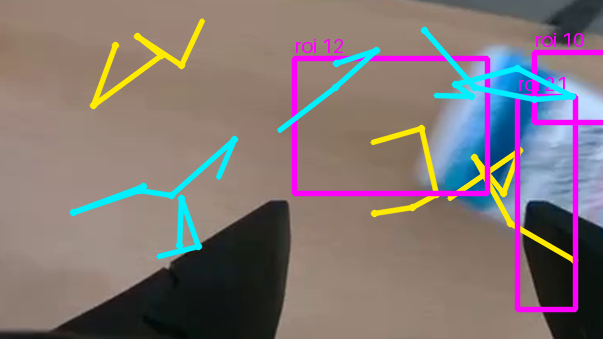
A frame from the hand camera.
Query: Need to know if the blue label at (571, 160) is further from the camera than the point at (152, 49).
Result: No
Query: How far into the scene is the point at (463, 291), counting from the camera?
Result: About 19.2 cm
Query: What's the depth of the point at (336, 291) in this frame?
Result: About 19.8 cm
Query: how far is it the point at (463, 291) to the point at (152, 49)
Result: About 14.8 cm
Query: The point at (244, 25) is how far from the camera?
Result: About 19.7 cm
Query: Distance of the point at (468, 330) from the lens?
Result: About 19.2 cm
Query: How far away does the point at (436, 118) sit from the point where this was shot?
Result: About 18.9 cm
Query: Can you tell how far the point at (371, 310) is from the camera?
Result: About 19.6 cm
